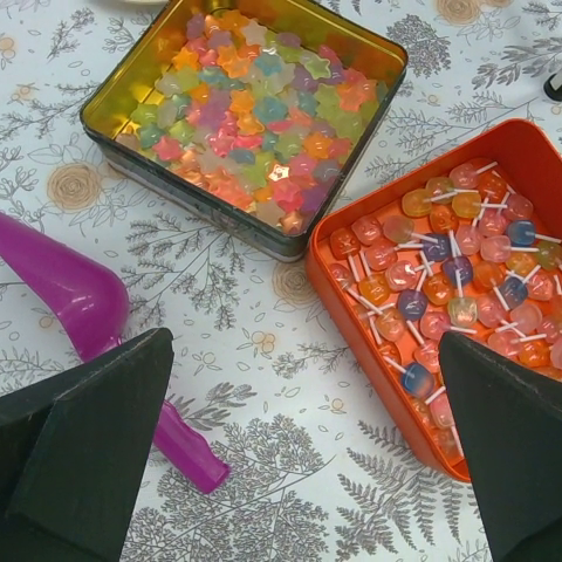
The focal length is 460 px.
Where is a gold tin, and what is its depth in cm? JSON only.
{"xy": [361, 49], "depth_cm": 34.7}
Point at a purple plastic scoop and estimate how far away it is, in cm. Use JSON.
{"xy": [86, 295], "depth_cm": 27.5}
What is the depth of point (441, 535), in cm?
30.3
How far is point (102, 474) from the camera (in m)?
0.10
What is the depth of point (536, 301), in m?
0.34
